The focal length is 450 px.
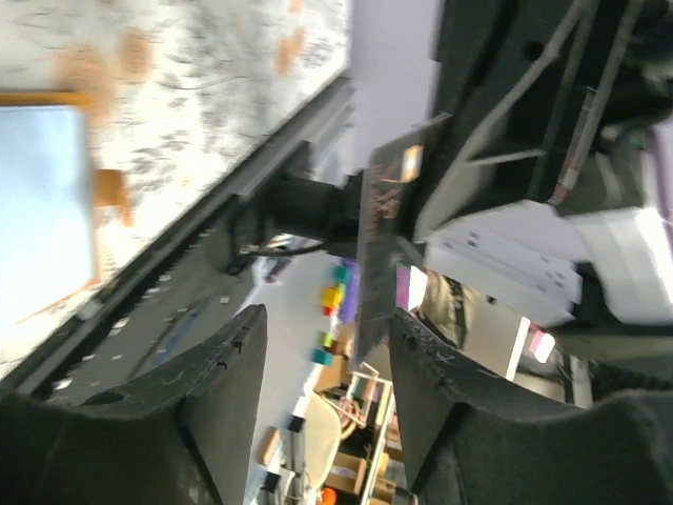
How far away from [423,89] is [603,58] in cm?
54.8

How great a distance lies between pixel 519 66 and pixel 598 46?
45 millimetres

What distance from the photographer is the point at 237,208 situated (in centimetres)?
41.3

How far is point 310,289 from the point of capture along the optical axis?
744mm

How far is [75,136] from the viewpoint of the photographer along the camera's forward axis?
0.213 m

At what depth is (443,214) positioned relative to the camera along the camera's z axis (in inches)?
6.74

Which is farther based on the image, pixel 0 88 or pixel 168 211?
pixel 168 211

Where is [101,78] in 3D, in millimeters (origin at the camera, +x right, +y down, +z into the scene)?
(-125, -92, 237)

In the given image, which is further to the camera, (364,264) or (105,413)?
(364,264)

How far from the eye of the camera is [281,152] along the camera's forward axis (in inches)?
19.34

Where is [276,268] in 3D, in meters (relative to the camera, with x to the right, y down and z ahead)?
(-0.073, 0.020, 0.543)

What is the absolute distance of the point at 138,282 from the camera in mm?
308

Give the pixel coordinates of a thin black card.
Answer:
[373,264]

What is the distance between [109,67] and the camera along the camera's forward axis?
0.790 ft

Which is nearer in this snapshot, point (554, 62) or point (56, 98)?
point (554, 62)

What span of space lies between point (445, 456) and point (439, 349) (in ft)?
0.098

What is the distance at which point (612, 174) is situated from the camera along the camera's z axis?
279 mm

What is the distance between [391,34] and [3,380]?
63.9 cm
